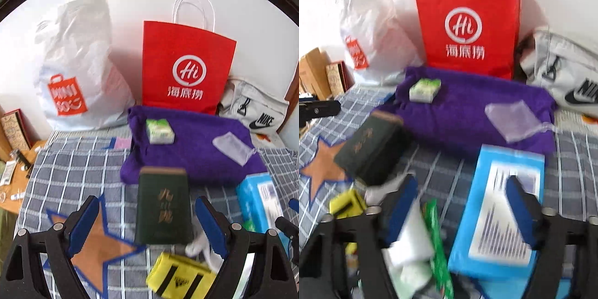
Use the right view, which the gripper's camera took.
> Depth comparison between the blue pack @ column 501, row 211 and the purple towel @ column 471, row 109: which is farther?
The purple towel is farther.
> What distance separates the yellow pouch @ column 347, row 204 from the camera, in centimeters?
The depth is 19.9 cm.
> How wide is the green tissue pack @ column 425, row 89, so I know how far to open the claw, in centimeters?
Around 6.5 cm, I'd say.
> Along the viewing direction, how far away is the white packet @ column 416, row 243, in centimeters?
Roughly 14.9 cm.
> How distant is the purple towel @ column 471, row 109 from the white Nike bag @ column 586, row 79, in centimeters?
roughly 26.8 cm
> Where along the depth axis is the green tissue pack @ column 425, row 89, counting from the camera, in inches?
13.6 in from the camera.
